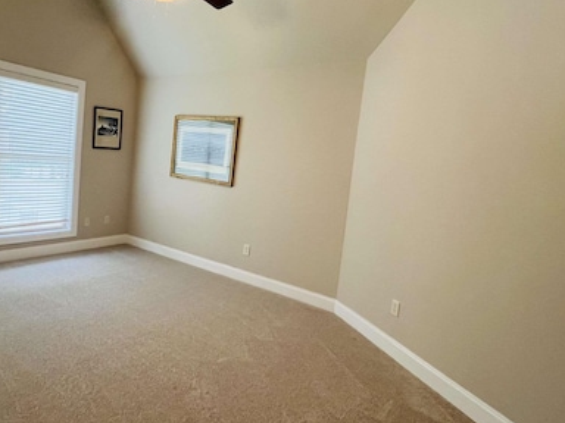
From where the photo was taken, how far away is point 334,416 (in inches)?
88.2

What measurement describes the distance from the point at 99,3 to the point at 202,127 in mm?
1962

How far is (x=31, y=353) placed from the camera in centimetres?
229

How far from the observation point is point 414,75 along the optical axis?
2.99m

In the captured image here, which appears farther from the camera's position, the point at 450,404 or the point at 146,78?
the point at 146,78

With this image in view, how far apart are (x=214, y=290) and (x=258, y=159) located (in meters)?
1.51

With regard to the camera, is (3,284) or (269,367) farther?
(3,284)

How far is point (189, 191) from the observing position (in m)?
4.76

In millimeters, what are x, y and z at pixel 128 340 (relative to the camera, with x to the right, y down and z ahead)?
(-1155, 947, 2665)

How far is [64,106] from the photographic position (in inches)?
166

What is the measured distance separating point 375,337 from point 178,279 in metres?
2.09

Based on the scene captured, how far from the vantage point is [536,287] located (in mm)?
2194

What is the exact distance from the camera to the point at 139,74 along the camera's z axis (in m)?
4.97

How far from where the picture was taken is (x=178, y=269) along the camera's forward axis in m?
4.47

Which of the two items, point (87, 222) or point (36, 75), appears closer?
point (36, 75)

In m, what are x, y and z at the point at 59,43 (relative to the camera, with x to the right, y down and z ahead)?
(-2.62, -1.98, 3.92)

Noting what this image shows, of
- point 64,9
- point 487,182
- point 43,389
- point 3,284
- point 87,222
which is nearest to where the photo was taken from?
point 43,389

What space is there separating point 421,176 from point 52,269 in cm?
377

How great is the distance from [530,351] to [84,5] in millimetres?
5143

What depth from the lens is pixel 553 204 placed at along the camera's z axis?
6.98 ft

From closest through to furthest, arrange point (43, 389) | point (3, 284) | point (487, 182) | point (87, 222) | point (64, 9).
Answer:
point (43, 389) < point (487, 182) < point (3, 284) < point (64, 9) < point (87, 222)

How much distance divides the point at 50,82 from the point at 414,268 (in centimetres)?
424

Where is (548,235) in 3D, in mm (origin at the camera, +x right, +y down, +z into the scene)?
(1277, 110, 2150)
